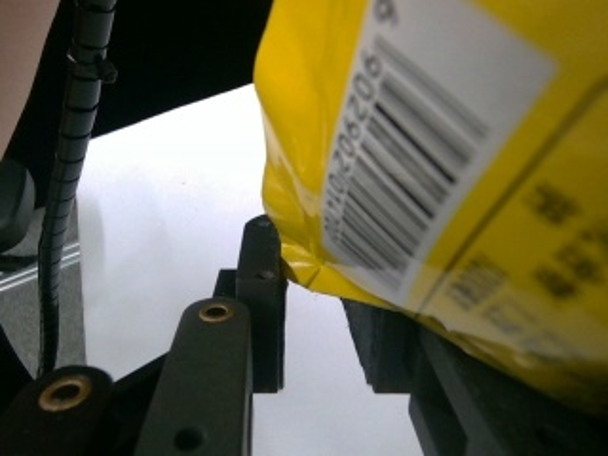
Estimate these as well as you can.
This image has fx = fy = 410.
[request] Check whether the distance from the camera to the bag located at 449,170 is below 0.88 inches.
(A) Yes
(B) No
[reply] B
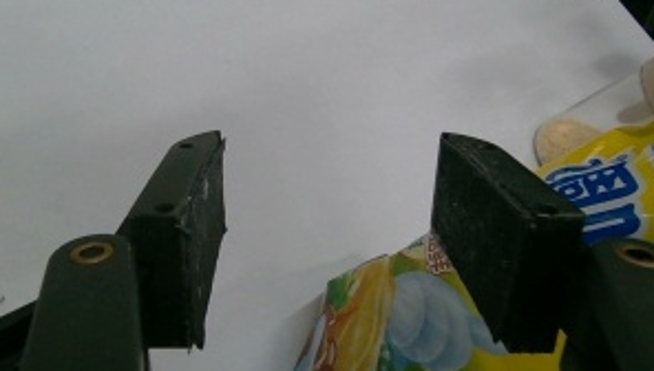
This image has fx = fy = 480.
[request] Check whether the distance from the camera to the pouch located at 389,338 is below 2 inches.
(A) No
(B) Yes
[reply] A
